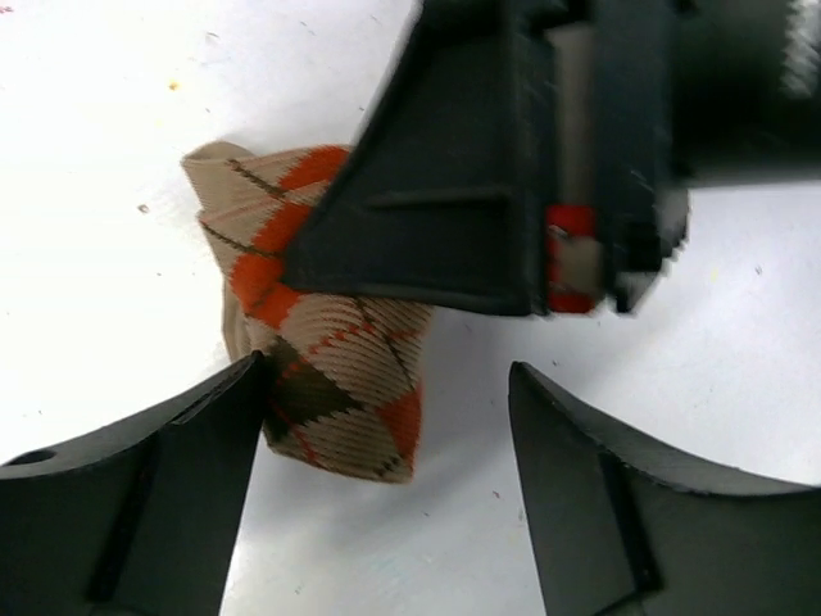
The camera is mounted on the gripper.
Sideways distance, fingertips to the partly argyle sock?
Left: 9 mm.
